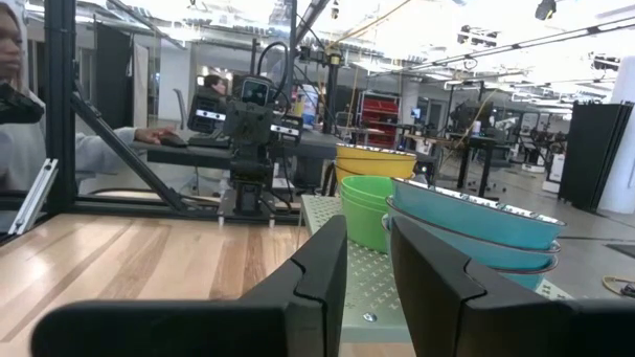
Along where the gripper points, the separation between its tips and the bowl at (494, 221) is 4 in.
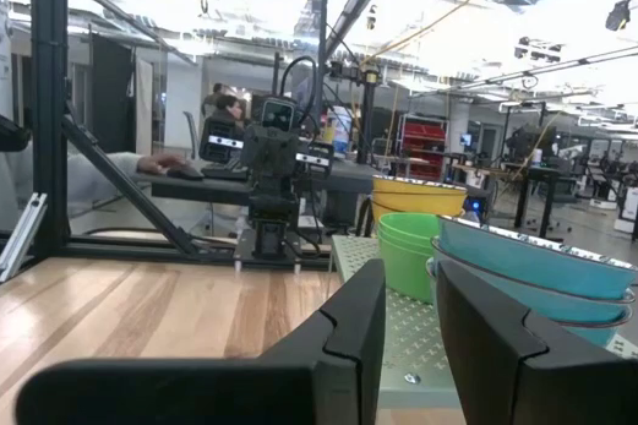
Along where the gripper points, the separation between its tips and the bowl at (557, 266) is 4 in.
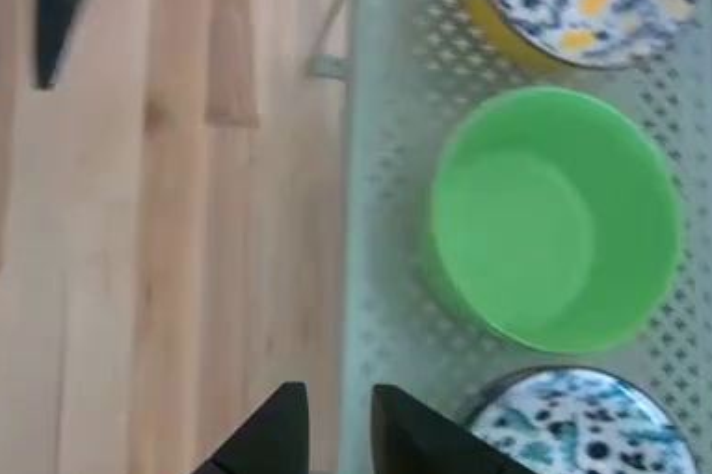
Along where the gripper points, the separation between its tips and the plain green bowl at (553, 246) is 8 in.
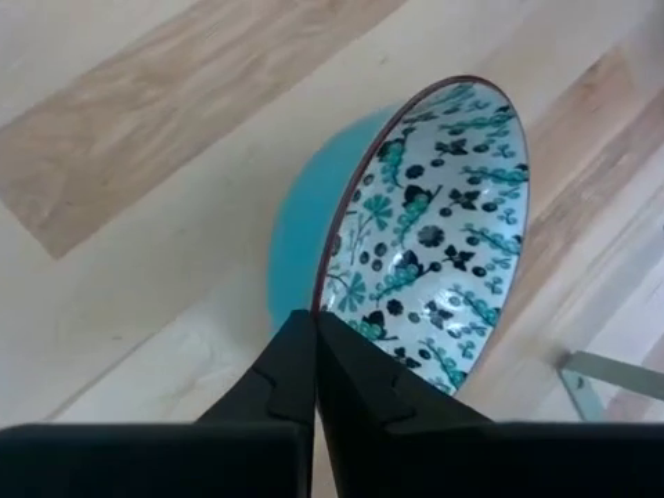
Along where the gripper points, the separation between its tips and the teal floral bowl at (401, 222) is 3 in.
